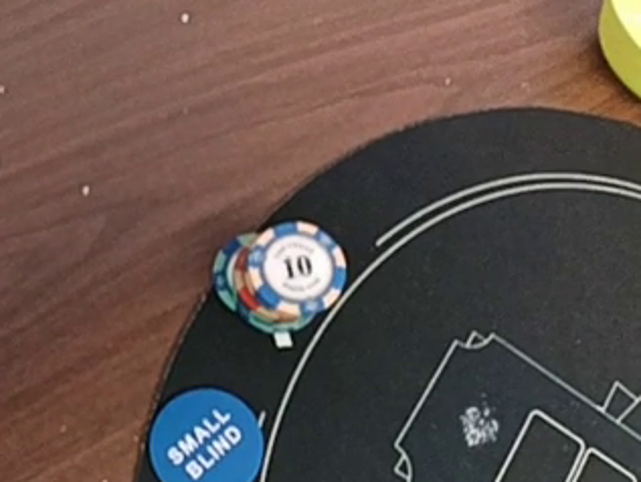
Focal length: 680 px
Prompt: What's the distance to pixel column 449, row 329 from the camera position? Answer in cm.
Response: Around 31.7 cm.

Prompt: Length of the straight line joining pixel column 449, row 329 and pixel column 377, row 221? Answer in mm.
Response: It comes to 63 mm.

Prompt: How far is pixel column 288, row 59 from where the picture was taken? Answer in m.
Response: Approximately 0.372 m.

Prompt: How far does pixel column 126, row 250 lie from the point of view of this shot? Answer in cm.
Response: Roughly 31.0 cm.

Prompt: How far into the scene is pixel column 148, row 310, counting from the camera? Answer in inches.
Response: It's about 11.8 in away.

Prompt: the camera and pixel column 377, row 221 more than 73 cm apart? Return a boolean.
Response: false

